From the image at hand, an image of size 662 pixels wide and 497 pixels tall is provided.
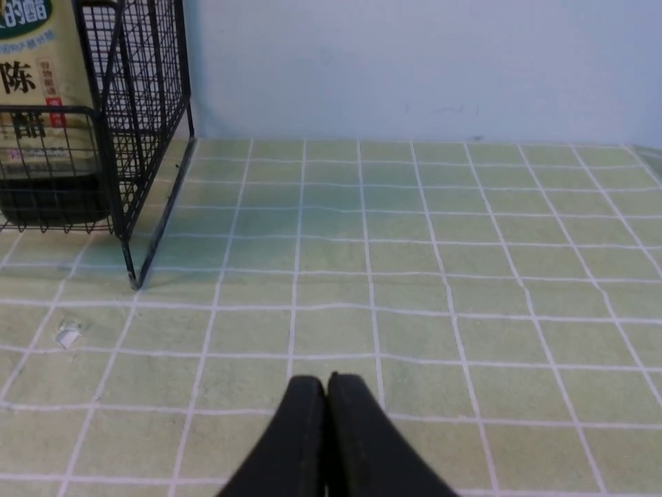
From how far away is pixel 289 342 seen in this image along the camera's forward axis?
36.3cm

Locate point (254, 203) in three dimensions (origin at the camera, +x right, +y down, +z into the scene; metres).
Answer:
(-0.060, -0.035, 0.491)

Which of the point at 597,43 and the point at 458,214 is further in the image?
the point at 597,43

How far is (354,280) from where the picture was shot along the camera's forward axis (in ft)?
1.359

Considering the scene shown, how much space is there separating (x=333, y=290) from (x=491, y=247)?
0.127 metres

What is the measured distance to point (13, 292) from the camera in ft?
1.278

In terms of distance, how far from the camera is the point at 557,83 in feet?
1.887

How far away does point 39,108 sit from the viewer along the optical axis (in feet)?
1.054

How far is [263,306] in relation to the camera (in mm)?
388

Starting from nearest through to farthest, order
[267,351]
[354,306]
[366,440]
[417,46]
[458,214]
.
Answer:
[366,440] → [267,351] → [354,306] → [458,214] → [417,46]

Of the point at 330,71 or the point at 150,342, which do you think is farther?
the point at 330,71

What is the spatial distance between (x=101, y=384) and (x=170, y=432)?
0.053 m

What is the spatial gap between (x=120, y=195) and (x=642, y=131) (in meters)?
0.485

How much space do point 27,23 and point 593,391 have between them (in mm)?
352

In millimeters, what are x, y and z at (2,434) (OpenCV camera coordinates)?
(-161, 91, 300)

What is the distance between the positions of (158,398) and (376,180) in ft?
0.919

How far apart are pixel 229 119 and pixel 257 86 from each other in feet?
0.139

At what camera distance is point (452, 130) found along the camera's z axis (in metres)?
0.601

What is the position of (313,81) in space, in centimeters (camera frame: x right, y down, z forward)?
(-1.6, -15.1, 56.9)

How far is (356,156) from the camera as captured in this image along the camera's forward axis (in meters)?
0.567

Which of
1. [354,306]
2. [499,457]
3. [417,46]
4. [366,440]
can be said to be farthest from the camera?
[417,46]

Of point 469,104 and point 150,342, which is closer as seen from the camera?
point 150,342

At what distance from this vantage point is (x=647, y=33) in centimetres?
54.9
